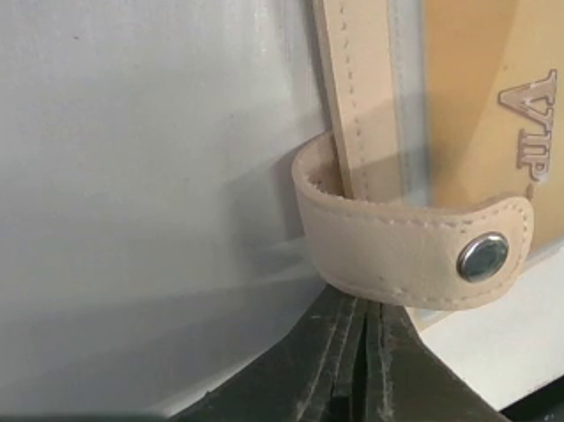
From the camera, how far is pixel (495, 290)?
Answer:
11.7 cm
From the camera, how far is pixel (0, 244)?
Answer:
10.9 cm
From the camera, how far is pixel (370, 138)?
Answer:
12.5 cm
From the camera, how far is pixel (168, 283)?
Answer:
12.8 cm
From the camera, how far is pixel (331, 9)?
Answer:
11.0 cm
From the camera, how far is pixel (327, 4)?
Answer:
11.0 cm
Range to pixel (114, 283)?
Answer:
12.2 cm
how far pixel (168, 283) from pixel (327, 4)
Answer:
5.6 cm
